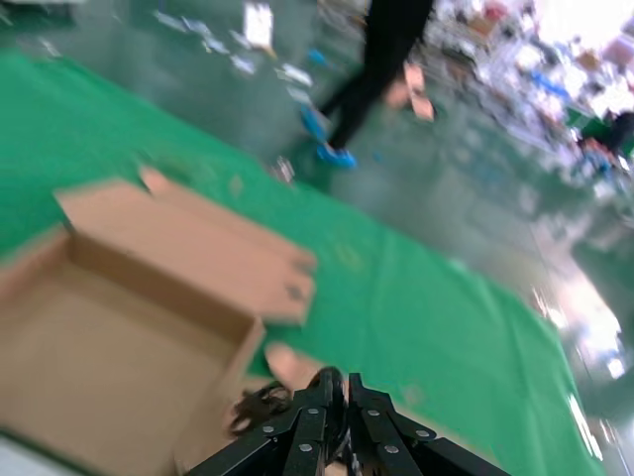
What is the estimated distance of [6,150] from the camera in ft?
1.788

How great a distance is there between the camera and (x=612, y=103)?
604.9cm

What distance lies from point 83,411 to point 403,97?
4.500 meters

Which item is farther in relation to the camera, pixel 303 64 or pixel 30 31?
pixel 303 64

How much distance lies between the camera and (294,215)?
0.705m

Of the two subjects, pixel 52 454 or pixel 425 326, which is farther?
pixel 425 326

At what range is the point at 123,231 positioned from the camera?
18.33 inches

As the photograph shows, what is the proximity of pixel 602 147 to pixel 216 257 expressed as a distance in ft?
24.229

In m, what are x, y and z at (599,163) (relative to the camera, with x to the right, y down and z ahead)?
(4.521, -1.246, 6.181)

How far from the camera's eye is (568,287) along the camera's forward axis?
9.625ft

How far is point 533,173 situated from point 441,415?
5.365 metres

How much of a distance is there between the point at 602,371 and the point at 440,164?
7.228 feet

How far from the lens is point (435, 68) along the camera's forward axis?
647.0 centimetres

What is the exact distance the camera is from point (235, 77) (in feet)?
10.539

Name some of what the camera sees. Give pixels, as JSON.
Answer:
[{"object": "cord", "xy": [260, 405]}]

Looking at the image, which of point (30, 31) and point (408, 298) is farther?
point (30, 31)

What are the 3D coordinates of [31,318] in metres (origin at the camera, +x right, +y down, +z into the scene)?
(-0.290, 0.079, 0.386)

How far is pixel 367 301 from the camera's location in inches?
23.97
